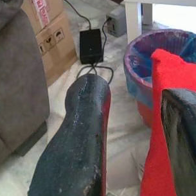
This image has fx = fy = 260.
Need to know the nearer one: point (102, 93) or the cardboard box seen at (49, 17).
=> Point (102, 93)
What is the direct line distance between the cardboard box seen at (49, 17) and point (102, 93)? Round it. Spell it out.
=> Eighty-nine centimetres
What distance is point (191, 110) from the camera at? Round it. Spell it out.
=> Seven centimetres
Could you work out the distance between point (9, 146) and point (132, 33)? Round it. Spell it out.
=> Fifty-eight centimetres
Which is at a greater distance from the camera, point (9, 146) or point (186, 109)?
=> Point (9, 146)
What is the distance between the camera and point (85, 38)? Round it. Spell it out.
=> One hundred sixteen centimetres
Depth of point (132, 33) from the viewer? Round it. Spell it out.
=> Ninety-seven centimetres
